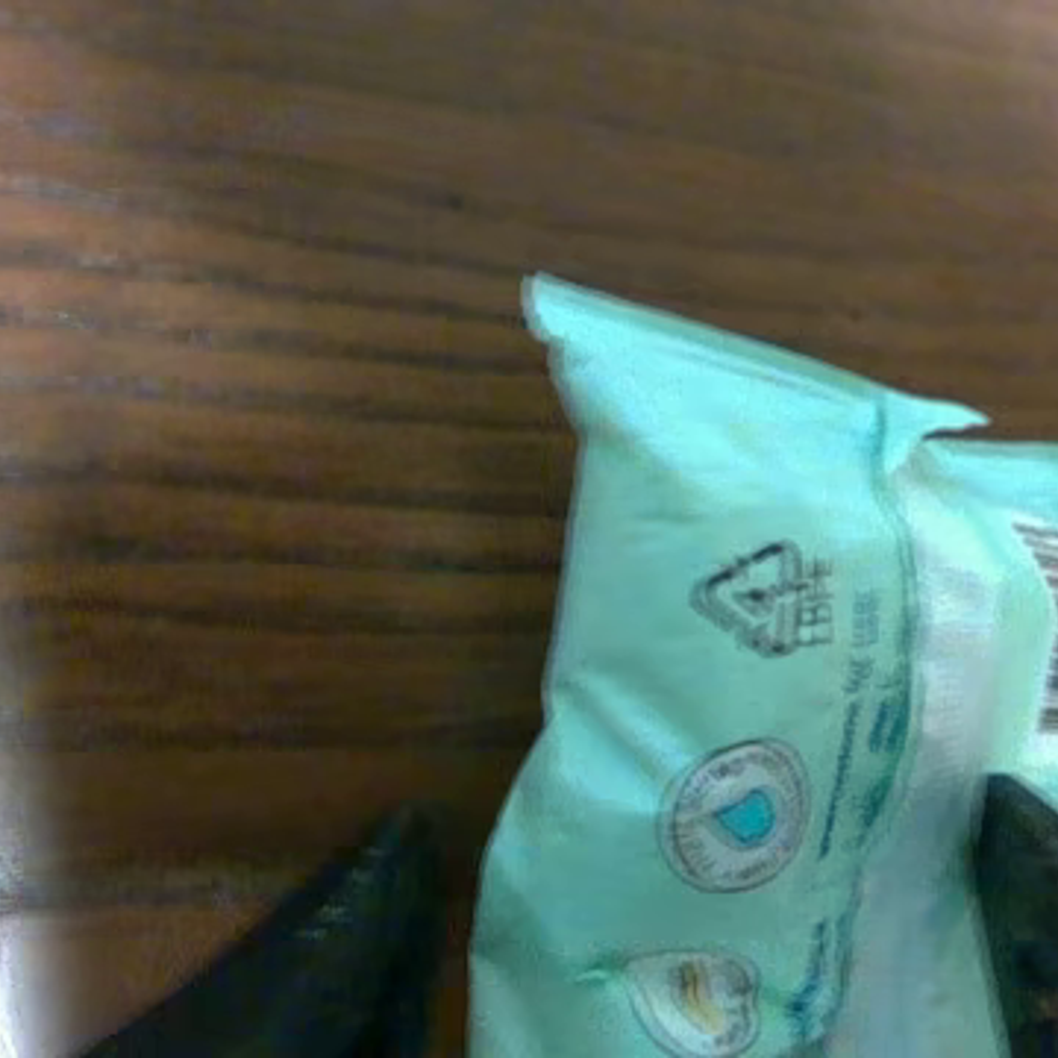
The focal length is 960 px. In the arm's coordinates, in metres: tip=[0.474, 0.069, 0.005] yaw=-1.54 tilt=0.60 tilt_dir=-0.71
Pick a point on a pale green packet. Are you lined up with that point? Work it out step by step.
Pale green packet: pixel (730, 836)
Where the gripper would land if lowered vertically: (671, 875)
Error right in the picture ≈ -0.003 m
Error up in the picture ≈ 0.009 m
Picture right, in the arm's axes = (cos(yaw), sin(yaw)) = (cos(-1.54), sin(-1.54)) = (0.031, -1.000)
Picture up, in the arm's axes = (-sin(yaw), cos(yaw)) = (1.000, 0.031)
Move = error right × picture right + error up × picture up = -0.003 × (0.031, -1.000) + 0.009 × (1.000, 0.031) = (0.009, 0.003) m
Goal = tip + move = (0.474, 0.069) + (0.009, 0.003) = (0.483, 0.072) m
Distance to move = √(0.009² + 0.003²) = 0.009 m
Lined up (within 0.02 m)? 0.009 < 0.02, so yes
